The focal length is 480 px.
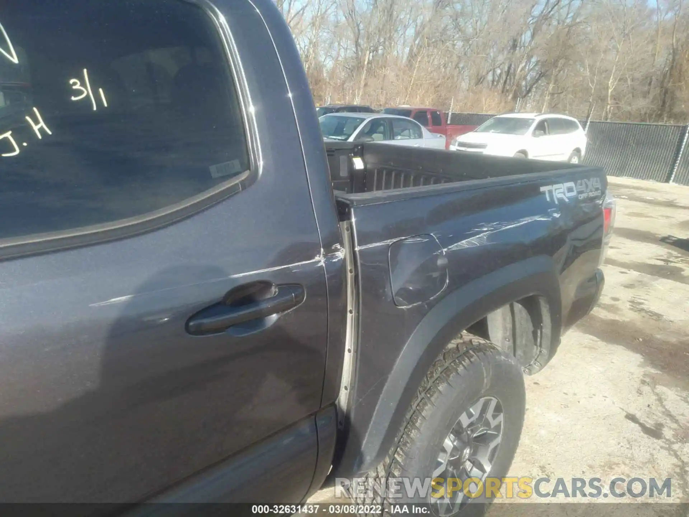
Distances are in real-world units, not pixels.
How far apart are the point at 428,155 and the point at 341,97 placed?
25372mm

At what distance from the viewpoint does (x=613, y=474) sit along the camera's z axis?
2600 millimetres

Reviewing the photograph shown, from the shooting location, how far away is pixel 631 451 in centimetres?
277

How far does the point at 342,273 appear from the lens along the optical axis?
1422 mm

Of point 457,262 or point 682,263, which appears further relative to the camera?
point 682,263

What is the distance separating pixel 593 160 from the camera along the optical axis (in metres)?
16.2

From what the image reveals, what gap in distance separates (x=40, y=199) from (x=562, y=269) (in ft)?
7.31

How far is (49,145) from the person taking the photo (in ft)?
3.54

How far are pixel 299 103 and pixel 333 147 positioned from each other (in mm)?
2472

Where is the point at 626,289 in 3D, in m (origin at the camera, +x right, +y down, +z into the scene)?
(3.06, 0.34, 5.25)

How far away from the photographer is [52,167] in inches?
42.3

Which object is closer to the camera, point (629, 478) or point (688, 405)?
point (629, 478)

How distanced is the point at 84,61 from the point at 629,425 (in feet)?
11.0

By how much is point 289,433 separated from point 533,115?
13.5m

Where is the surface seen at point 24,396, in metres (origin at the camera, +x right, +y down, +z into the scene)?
(-0.65, 0.28, 0.97)

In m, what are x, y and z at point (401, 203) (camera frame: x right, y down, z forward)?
(0.19, -0.18, 1.61)

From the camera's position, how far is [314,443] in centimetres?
149

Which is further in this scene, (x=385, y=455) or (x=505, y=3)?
(x=505, y=3)

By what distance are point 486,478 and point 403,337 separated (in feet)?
3.58

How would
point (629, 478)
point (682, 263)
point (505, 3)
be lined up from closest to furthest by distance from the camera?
1. point (629, 478)
2. point (682, 263)
3. point (505, 3)

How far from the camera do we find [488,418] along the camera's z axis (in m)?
2.15

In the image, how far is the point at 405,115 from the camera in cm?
1492

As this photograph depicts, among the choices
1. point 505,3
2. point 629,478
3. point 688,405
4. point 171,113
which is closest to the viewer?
point 171,113
